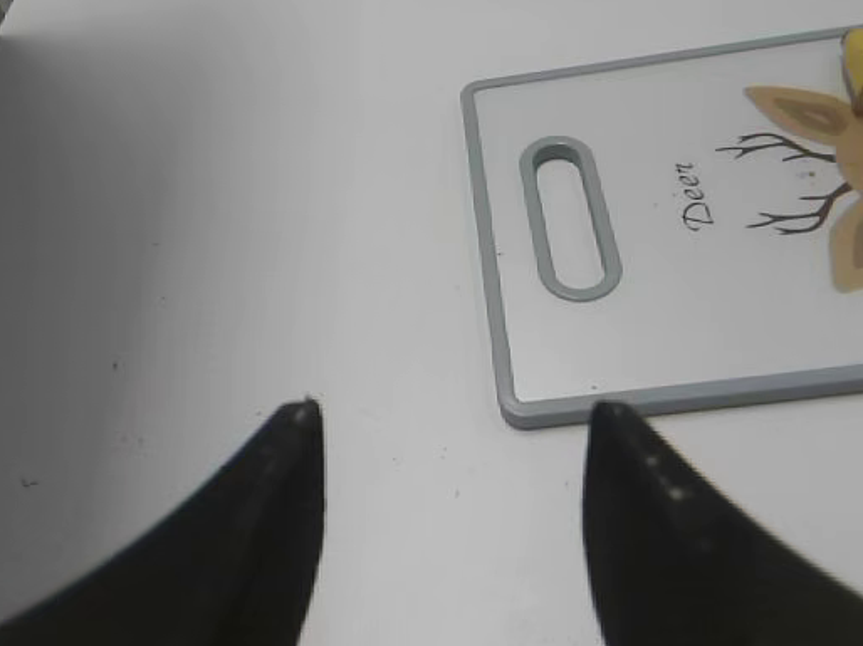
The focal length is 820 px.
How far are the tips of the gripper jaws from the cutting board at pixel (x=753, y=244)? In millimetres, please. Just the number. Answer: 317
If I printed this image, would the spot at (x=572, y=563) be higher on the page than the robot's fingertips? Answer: no
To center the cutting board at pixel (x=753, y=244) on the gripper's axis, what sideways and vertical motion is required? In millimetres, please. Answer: right: 148 and down: 67
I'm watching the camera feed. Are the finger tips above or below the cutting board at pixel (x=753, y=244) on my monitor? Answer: below
